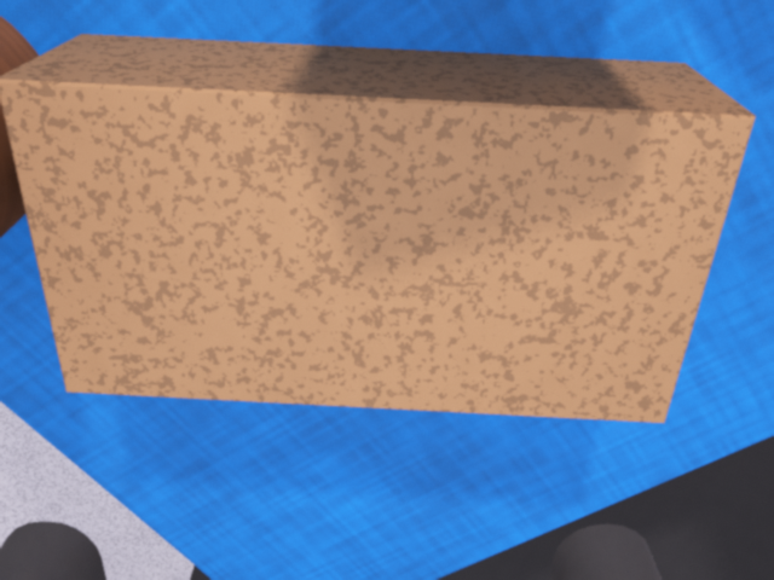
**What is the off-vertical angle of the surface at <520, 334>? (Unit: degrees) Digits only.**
90

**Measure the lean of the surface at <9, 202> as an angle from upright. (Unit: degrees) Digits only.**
1

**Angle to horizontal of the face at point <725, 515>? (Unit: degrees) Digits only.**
90

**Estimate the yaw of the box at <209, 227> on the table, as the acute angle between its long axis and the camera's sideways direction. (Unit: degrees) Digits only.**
2

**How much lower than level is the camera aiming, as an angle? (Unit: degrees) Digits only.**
60

